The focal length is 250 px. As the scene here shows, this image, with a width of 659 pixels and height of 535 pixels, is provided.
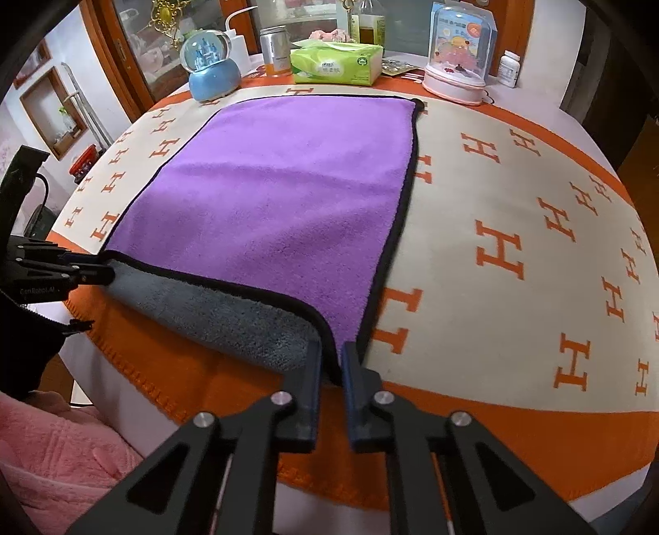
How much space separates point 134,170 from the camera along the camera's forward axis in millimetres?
273

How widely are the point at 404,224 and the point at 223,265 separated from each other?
14.0cm

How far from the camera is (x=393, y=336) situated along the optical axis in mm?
150

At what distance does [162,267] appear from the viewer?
175 mm

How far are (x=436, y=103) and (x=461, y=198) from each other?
212mm

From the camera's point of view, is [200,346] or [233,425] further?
[200,346]

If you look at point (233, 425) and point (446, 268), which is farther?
point (446, 268)

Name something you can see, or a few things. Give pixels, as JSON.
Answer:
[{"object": "blue snow globe", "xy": [212, 70]}, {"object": "green tissue pack", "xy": [336, 64]}, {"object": "pink domed toy", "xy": [457, 54]}]

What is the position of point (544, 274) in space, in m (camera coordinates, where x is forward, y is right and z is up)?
(0.157, 0.182, 0.007)

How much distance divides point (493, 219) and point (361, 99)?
23.0cm

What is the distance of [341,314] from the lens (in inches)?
6.05

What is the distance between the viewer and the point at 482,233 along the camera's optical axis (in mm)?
177

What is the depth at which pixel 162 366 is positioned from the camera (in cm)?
14.9

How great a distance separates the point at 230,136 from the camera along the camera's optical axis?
0.253 m

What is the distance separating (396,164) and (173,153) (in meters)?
0.296

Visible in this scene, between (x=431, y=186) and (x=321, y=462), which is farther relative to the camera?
(x=431, y=186)

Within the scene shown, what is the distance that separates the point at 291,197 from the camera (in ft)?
0.648

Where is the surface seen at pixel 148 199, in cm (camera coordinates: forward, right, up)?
(22.2, -20.8, 9.6)
